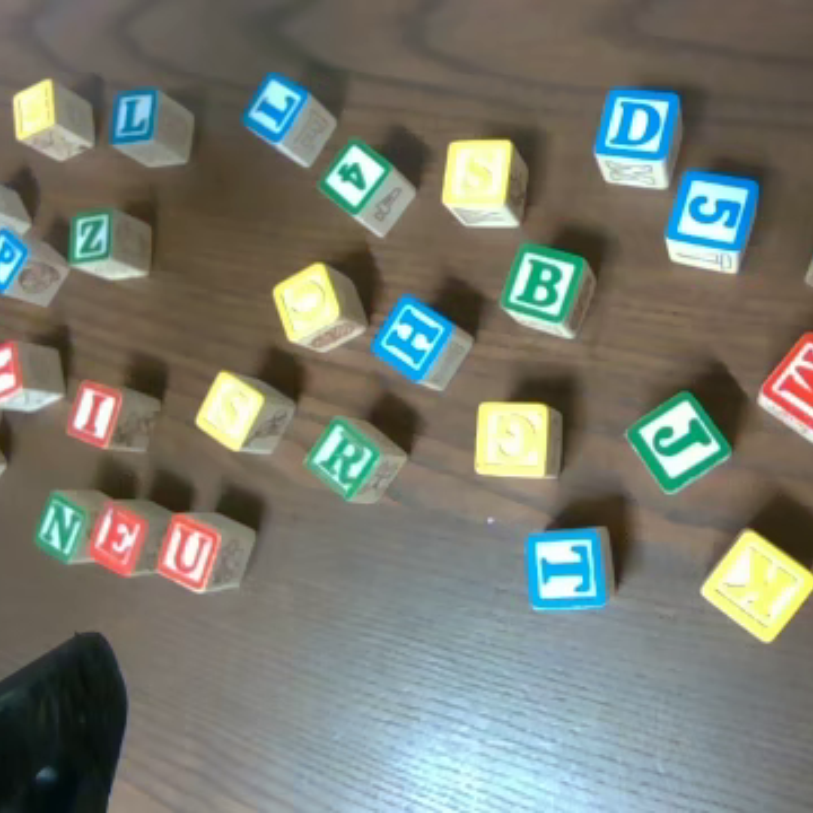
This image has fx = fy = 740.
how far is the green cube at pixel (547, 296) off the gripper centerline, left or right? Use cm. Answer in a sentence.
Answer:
Lining my fingers up with the green cube at pixel (547, 296) takes a sideways move of 3.2 centimetres to the right.
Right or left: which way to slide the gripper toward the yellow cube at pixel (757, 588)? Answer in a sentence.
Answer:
Aligning the TCP with the yellow cube at pixel (757, 588) requires a shift to the right.
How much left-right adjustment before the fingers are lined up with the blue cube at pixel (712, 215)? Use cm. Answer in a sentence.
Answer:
Measured left/right from the fingertips, the blue cube at pixel (712, 215) sits 9.5 centimetres to the right.
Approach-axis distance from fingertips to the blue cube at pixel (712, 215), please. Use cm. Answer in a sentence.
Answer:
Looking down the gripper's axis, the fingertips are behind the blue cube at pixel (712, 215) by 22.3 centimetres.
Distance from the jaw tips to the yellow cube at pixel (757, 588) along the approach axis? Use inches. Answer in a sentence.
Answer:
Ignoring sideways offset, the yellow cube at pixel (757, 588) is ahead of the fingertips along the approach axis by 5.7 inches.
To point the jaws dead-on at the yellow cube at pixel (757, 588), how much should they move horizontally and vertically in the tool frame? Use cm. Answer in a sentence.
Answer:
The sideways and vertical offset from the gripper's axis to the yellow cube at pixel (757, 588) is 10.5 centimetres to the right and 10.1 centimetres down.
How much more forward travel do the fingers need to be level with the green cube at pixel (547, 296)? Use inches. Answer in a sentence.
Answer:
Along the gripper's pointing direction, the green cube at pixel (547, 296) lies ahead of the fingertips by 8.9 inches.
